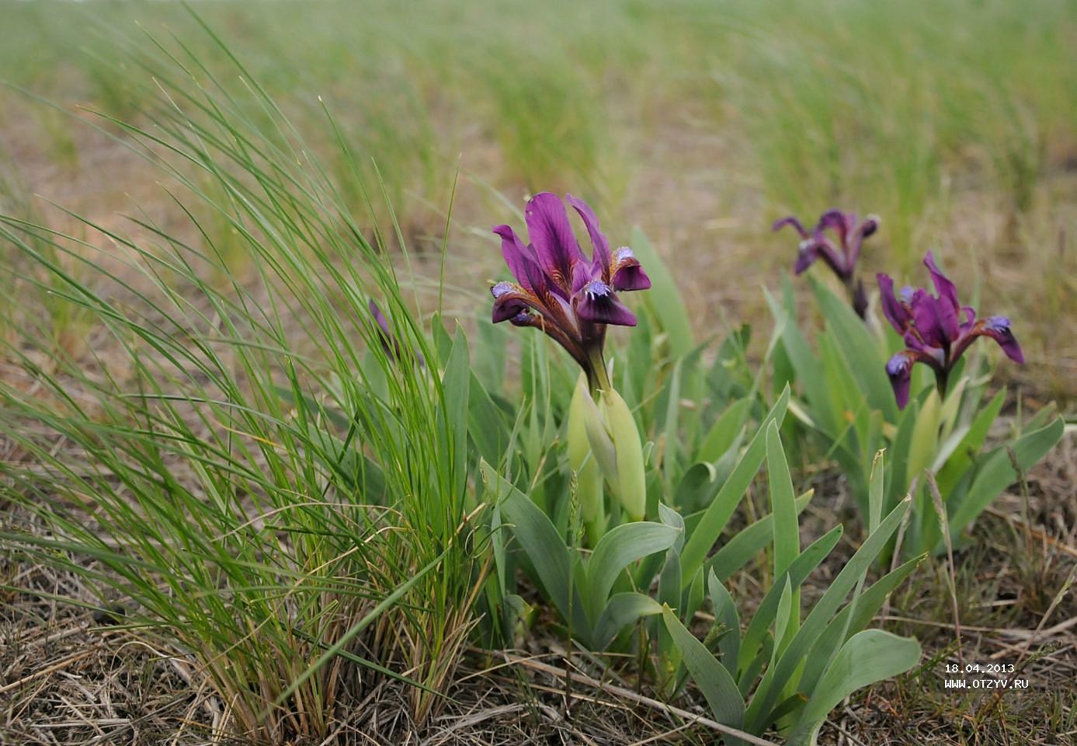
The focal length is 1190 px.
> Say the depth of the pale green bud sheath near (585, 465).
Close to 35.8 cm.
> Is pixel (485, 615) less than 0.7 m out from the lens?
Yep.
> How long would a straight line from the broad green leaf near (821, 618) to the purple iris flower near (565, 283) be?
Best guess: 11.8 cm.
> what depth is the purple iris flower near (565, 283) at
That's 34.5 cm.
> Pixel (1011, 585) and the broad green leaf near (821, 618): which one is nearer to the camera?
I'd say the broad green leaf near (821, 618).
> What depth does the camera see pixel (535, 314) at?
That's 34.6 cm.
